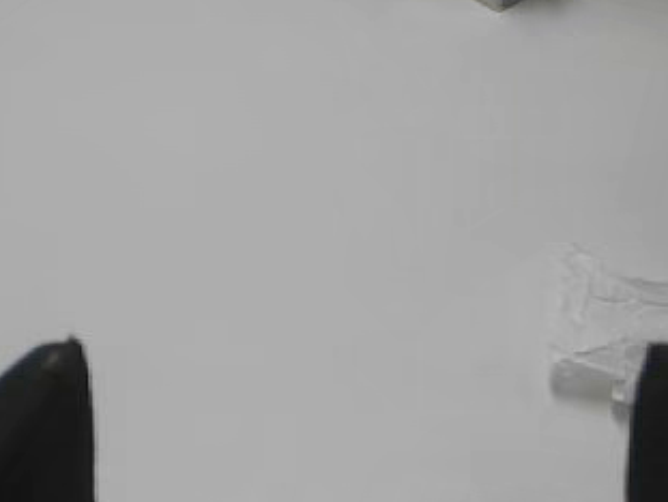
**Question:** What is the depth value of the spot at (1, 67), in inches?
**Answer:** 19.9 inches

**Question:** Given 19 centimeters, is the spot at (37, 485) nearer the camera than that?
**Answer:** yes

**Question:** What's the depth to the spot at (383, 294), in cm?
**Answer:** 41.9 centimeters

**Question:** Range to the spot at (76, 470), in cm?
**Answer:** 11.7 centimeters

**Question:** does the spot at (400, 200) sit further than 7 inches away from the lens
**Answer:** yes

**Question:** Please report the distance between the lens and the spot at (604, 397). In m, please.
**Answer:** 0.389 meters

